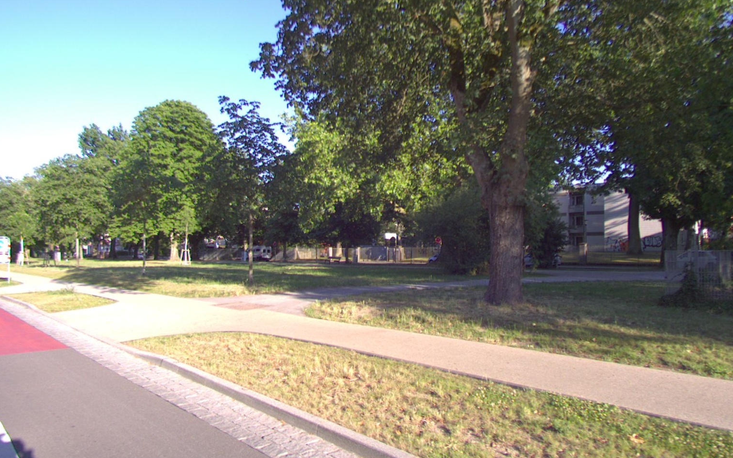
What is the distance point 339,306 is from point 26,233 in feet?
151

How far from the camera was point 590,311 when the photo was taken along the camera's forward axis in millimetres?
8417

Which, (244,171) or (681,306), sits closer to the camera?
(681,306)

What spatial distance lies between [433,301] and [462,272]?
12.9 metres

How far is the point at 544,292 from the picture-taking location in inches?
479

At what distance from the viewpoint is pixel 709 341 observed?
20.0 ft

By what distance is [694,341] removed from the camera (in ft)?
20.1

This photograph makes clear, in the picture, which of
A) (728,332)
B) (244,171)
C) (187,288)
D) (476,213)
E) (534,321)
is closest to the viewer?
(728,332)

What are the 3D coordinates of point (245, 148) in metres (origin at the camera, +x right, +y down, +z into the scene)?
(-4.05, -2.62, 16.07)

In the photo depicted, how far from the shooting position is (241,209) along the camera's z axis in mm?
16900

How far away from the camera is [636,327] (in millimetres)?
6999

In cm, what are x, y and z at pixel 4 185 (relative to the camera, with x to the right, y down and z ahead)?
(-3995, -465, 5197)

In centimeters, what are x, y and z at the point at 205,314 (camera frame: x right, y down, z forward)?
(-361, 188, 1064)

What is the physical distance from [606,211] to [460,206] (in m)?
49.1

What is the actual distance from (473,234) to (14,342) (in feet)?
58.6

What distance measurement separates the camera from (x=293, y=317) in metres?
10.0

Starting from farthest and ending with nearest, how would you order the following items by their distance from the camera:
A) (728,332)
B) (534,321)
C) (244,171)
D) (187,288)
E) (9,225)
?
(9,225), (187,288), (244,171), (534,321), (728,332)

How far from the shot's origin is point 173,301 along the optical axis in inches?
535

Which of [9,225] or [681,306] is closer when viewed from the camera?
[681,306]

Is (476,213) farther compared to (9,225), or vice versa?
(9,225)

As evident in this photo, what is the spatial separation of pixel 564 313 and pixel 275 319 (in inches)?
213

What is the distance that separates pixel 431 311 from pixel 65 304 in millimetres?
10565

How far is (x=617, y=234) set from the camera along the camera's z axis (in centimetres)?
6167
